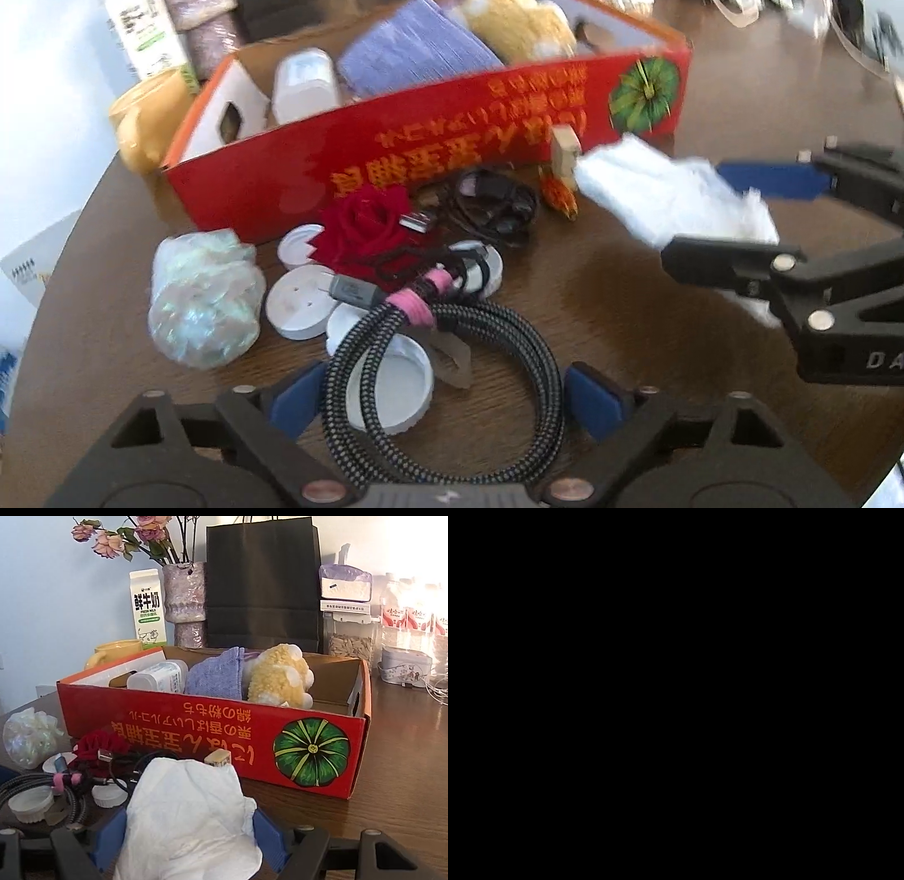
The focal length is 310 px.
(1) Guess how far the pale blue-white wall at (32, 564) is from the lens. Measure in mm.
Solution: Somewhere near 1067mm.
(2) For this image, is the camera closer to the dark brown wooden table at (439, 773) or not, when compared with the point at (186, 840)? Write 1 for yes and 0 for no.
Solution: 0
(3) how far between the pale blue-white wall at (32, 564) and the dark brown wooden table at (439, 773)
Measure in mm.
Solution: The distance is about 1476mm.
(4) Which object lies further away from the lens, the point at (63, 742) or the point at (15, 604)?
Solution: My answer is the point at (15, 604).
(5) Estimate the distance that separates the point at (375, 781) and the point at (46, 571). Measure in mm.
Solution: About 1313mm, straight-line.
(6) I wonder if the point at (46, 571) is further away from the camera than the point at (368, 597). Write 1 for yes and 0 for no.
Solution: 1
